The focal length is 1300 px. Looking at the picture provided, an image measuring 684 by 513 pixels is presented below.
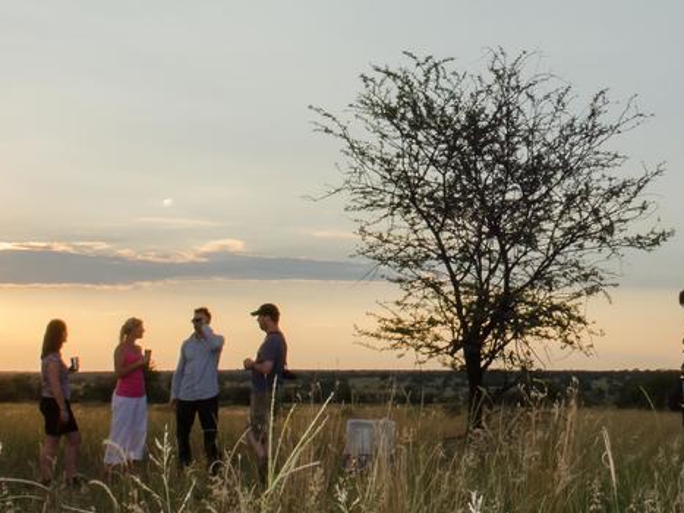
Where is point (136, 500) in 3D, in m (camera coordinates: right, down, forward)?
(-1.03, 1.26, 7.16)

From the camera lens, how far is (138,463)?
1530cm

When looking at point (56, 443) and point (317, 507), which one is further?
point (56, 443)

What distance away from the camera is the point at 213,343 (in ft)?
50.5

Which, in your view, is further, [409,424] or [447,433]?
[447,433]

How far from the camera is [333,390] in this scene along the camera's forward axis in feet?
24.2

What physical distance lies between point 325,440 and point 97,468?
7553 mm

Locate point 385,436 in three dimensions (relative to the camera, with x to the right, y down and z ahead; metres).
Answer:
(0.27, 1.05, 7.83)

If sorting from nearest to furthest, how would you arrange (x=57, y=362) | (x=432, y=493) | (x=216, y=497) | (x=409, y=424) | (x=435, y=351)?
1. (x=216, y=497)
2. (x=432, y=493)
3. (x=409, y=424)
4. (x=57, y=362)
5. (x=435, y=351)

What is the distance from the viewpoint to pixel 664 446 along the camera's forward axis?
1180cm

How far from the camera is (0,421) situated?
77.3 feet

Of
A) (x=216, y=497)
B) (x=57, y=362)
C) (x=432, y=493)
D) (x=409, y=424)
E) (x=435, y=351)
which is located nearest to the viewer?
(x=216, y=497)

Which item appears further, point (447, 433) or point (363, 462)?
point (447, 433)

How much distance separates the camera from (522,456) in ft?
25.0

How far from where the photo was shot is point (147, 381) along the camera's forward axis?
15.5m

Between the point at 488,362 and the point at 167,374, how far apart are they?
31317 millimetres

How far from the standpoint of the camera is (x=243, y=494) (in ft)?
15.8

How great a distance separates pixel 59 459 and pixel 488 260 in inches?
335

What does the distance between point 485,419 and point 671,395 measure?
21248 mm

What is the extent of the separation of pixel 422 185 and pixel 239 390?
27.2m

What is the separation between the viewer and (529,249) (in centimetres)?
2267

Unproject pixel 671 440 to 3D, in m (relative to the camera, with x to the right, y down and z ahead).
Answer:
(3.44, 1.94, 13.42)

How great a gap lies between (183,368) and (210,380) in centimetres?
41
